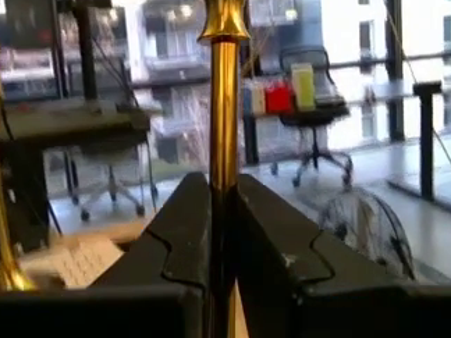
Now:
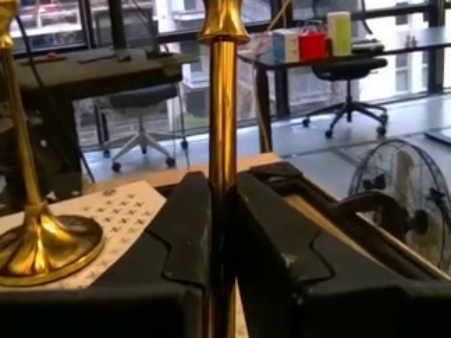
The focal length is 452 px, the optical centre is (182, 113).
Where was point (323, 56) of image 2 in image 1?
[288, 107]
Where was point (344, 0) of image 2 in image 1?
[309, 53]
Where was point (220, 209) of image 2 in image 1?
on the gripper
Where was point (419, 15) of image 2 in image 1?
[382, 67]
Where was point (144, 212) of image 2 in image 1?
hidden
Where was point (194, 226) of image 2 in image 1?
on the gripper
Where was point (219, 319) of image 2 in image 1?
on the gripper
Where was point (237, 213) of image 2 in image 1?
on the gripper
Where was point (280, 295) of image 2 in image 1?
on the gripper
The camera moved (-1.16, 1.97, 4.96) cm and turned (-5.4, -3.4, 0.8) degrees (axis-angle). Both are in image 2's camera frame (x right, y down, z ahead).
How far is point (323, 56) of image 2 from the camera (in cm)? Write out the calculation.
Match in image 1: (288, 107)
Lens distortion: small
Without the rotation = (288, 107) rotated by (5.4, 3.4, -0.8) degrees = (317, 62)
Shift in x = 317 - 323 = -6 px, too small to triangulate
Depth by eye ≈ 233.0 cm
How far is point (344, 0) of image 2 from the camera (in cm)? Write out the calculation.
Match in image 1: (309, 53)
Lens distortion: small
Without the rotation = (309, 53) rotated by (5.4, 3.4, -0.8) degrees = (340, 5)
Shift in y = 5 - 0 = 5 px, too small to triangulate
Depth by eye ≈ 329.0 cm
